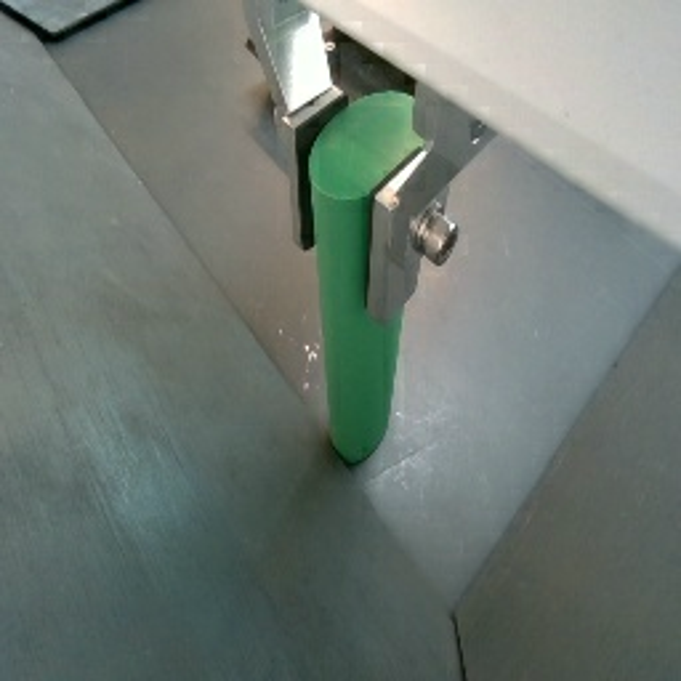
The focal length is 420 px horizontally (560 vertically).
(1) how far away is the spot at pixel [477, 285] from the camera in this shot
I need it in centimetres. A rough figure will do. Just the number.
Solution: 29
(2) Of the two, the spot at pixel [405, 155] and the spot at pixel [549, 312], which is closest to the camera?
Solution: spot at pixel [405, 155]
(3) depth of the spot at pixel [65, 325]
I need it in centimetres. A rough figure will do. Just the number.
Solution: 18
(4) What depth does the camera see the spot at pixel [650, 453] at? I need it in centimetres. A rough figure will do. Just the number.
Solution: 20
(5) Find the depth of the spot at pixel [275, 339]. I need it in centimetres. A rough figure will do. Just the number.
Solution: 27
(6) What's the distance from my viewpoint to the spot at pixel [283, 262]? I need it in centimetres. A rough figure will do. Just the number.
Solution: 30
